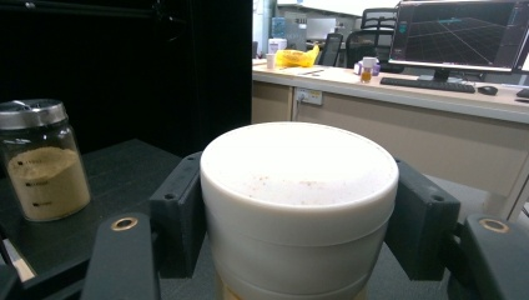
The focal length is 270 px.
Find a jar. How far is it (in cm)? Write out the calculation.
Pixel: (41, 158)
Opposite edges: (24, 100), (58, 218)
Apparent size = sqrt((58 - 24)**2 + (218 - 100)**2) = 123 px
Actual size ~ 11.6 cm
Distance = focal length * actual size / apparent size = 270 * 11.6 / 123 = 25.5 cm
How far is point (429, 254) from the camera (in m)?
0.07
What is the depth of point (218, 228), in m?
0.07
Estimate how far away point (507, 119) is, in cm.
106.3
